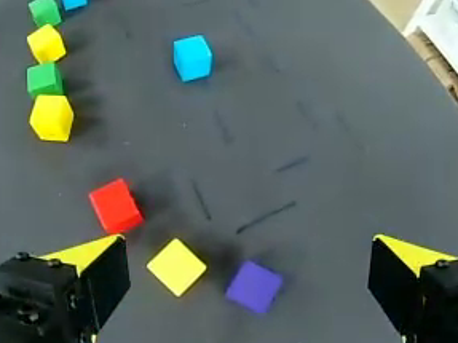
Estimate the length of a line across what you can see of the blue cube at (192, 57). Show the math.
Actual size ~ 3.9 cm
Opposite edges: (188, 39), (197, 78)
Apparent size = sqrt((197 - 188)**2 + (78 - 39)**2) = 40 px
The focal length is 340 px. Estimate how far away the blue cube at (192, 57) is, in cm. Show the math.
Depth = focal length * actual size / apparent size = 340 * 3.9 / 40 = 33.1 cm
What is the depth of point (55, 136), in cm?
26.1
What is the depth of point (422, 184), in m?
0.318
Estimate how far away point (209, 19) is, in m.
0.384
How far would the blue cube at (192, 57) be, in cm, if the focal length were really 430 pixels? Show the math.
Depth = focal length * actual size / apparent size = 430 * 3.9 / 40 = 41.9 cm
